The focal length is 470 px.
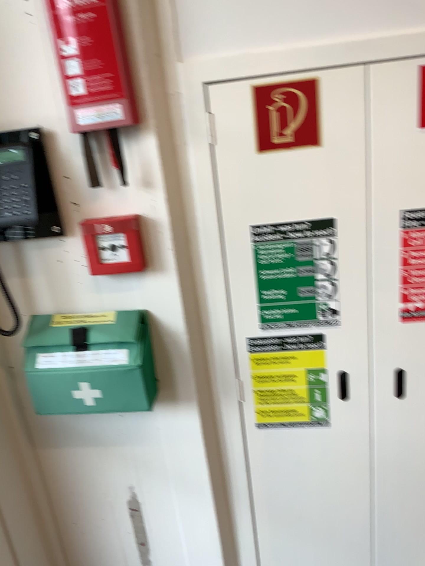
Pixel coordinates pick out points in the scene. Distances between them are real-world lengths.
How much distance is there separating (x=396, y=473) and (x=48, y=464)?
3.30 feet

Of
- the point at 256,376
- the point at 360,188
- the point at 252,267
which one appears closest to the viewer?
the point at 360,188

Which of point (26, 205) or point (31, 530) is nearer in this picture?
point (26, 205)

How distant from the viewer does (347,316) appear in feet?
3.93

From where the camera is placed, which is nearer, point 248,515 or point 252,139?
point 252,139

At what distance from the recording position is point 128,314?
1.18m

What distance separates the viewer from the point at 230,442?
53.5 inches

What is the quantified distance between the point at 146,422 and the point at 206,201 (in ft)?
2.09

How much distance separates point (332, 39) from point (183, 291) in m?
0.66

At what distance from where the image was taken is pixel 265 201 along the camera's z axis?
1.13 metres

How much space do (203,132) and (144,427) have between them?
807mm

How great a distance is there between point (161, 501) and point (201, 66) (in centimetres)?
120

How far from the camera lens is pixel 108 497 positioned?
1.41 meters

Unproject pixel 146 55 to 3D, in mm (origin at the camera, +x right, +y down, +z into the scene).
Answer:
(-141, -479, 1017)

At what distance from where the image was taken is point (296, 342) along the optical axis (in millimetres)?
1234

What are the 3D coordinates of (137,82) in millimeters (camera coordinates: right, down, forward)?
(-161, -423, 1021)

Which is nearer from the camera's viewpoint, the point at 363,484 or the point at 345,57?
the point at 345,57

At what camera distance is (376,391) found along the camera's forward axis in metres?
1.26

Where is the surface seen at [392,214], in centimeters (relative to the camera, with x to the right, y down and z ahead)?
(42, -15, 110)

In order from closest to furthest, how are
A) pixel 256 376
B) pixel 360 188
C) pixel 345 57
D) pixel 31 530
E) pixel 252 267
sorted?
1. pixel 345 57
2. pixel 360 188
3. pixel 252 267
4. pixel 256 376
5. pixel 31 530

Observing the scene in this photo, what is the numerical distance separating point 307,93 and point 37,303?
0.84 meters

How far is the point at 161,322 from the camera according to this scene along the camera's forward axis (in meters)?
1.21

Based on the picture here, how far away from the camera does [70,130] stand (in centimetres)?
106
